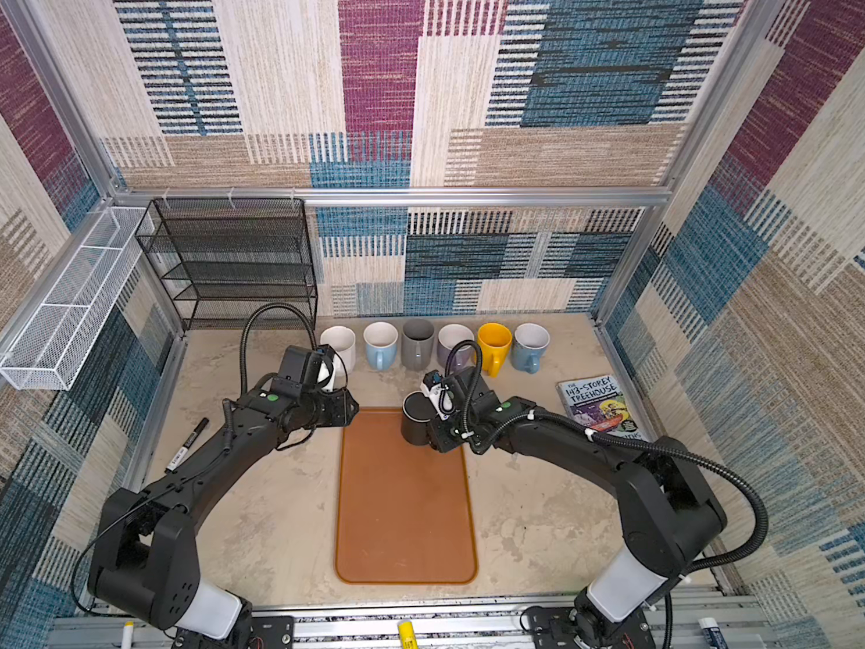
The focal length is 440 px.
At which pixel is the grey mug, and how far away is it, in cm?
(418, 334), 105.5 cm
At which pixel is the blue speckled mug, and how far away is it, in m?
(531, 342), 1.053 m
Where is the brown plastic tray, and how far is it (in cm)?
(393, 529), 86.8 cm
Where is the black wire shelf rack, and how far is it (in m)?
(205, 244), 1.068 m
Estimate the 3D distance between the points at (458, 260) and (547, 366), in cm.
35.3
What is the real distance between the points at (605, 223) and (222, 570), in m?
1.128
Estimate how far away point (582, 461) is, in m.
0.550
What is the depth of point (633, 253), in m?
1.091
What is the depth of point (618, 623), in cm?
63.6
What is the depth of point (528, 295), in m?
1.235
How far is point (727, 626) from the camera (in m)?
0.770
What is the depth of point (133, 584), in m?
0.439
